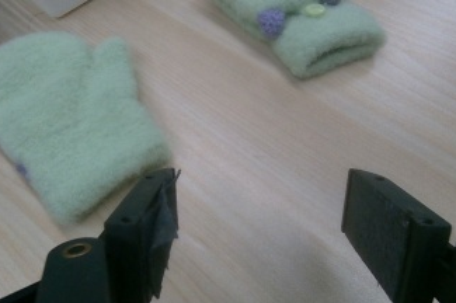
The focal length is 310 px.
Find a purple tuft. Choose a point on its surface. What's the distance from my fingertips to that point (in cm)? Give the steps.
Where the fingertips would meet: at (256, 186), depth ≈ 11.2 cm
Purple tuft: at (271, 17), depth ≈ 16.6 cm
Forward = object depth − fingertip depth = 16.6 − 11.2 = 5.4 cm
Right of the fingertips ≈ 1.3 cm
Down from the fingertips ≈ -8.9 cm
Straight-line distance = √(forward² + right² + down²) = √(5.4² + 1.3² + (-8.9)²) = 10.5 cm
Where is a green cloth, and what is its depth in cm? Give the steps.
Location: (49, 98)
Opposite edges: (5, 155), (130, 71)
Apparent size = √((130 − 5)² + (155 − 71)²) = 151 px
Actual size ≈ 7.5 cm
Distance from the camera = focal length × actual size ÷ apparent size = 310 × 7.5 ÷ 151 = 15.4 cm
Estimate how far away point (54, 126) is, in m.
0.150
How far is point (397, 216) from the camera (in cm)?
7.2
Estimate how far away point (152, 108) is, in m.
0.168
